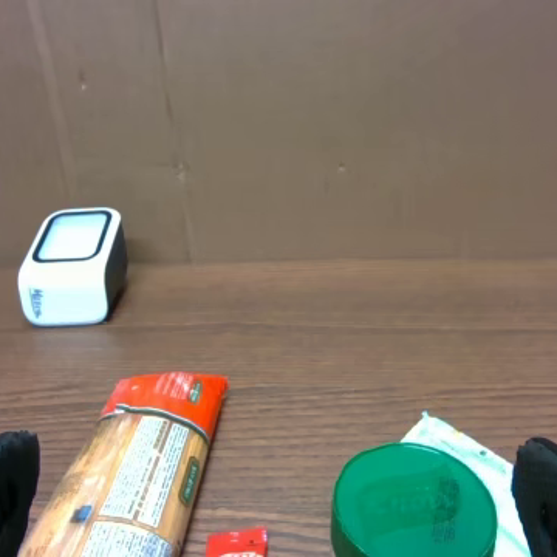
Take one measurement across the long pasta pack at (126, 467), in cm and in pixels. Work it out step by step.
Real size ≈ 7.5 cm
Edge pixels: (80, 454), (197, 487)
Size in pixels = √((197 - 80)² + (487 - 454)²) = 122 px
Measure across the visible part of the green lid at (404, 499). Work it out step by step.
Real size ≈ 6.2 cm
Edge pixels: (333, 499), (491, 499)
Size in pixels = 491 - 333 = 158 px
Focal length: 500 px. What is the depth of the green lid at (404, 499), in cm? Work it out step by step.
Distance = focal length × real size / size in pixels = 500 × 6.2 / 158 = 19.6 cm
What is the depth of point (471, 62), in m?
0.53
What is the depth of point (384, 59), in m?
0.54
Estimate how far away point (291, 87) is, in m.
0.56
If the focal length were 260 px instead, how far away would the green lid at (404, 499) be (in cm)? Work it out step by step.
Distance = focal length × real size / size in pixels = 260 × 6.2 / 158 = 10.2 cm
